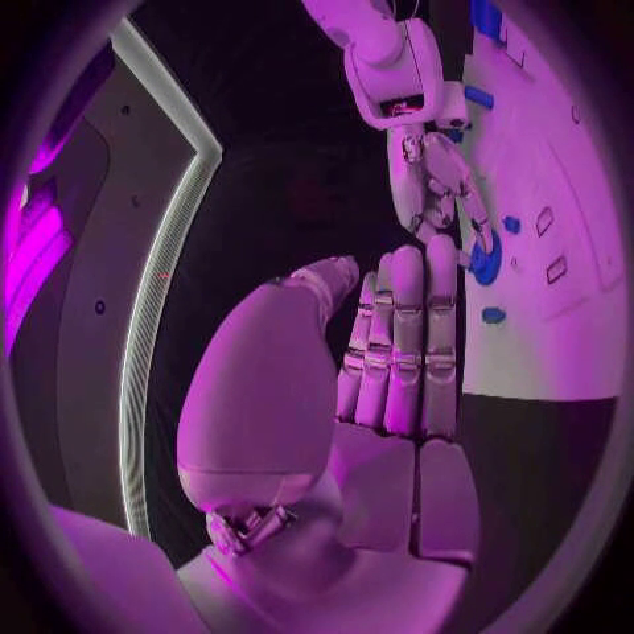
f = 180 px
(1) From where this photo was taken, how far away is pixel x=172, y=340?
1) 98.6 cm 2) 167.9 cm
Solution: 1)
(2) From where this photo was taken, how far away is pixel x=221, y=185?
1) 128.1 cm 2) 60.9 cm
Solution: 1)
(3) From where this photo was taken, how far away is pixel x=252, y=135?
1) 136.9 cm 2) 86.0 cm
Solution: 1)
